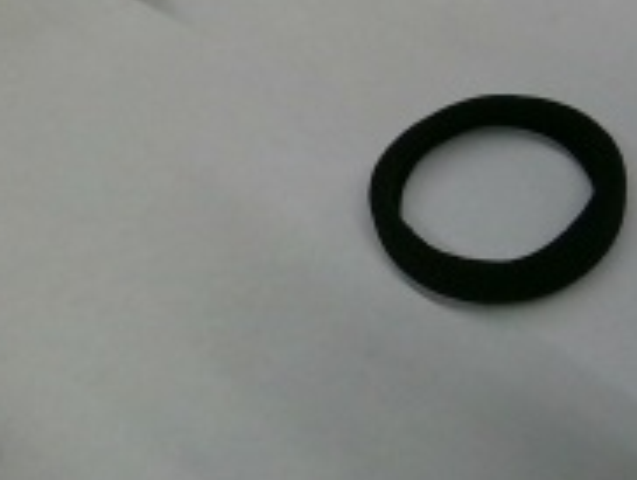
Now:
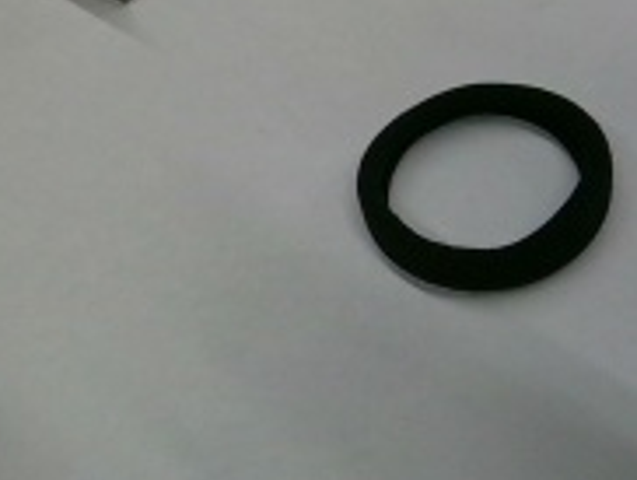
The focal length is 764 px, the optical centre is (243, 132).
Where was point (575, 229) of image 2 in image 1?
[588, 243]
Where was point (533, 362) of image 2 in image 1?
[546, 376]
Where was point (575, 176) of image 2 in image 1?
[589, 190]
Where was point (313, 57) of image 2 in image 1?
[324, 66]
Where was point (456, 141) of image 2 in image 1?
[469, 152]
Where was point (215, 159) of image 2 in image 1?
[225, 167]
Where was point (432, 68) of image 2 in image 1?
[444, 78]
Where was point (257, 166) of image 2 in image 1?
[267, 174]
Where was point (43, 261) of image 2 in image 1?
[52, 266]
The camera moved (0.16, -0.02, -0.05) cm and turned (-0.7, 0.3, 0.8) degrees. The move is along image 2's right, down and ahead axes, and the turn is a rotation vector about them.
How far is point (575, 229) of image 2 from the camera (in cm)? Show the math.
Match in image 1: (588, 243)
Lens distortion: small
Without the rotation = (588, 243) rotated by (0.7, -0.3, -0.8) degrees = (584, 228)
Shift in x = 584 - 575 = 9 px, too small to triangulate
Estimated depth ≈ 13.7 cm
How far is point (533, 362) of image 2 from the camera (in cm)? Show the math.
Match in image 1: (546, 376)
Lens distortion: small
Without the rotation = (546, 376) rotated by (0.7, -0.3, -0.8) degrees = (544, 361)
Shift in x = 544 - 533 = 11 px
Pixels from centre = 544 - 243 = 301 px
Depth = (focal length · move right - pixels from centre · move ahead) / shift = (764 · 0.16 - 301 · (-0.05)) / 11 = (122.24 - (-15.05)) / 11 = 137.29 / 11 = 12.5 cm
